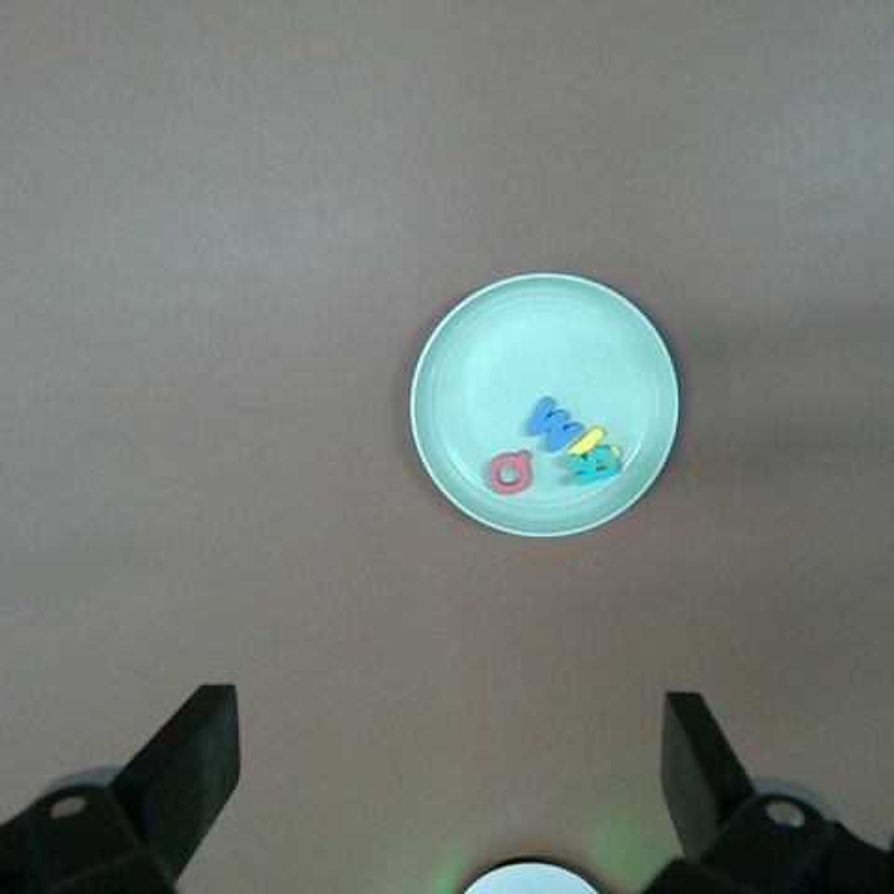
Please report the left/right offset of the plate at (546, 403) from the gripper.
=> Right: 4.7 cm
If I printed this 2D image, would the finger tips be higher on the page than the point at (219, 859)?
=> Yep
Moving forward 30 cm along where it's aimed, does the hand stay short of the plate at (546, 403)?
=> Yep
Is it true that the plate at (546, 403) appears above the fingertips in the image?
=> Yep
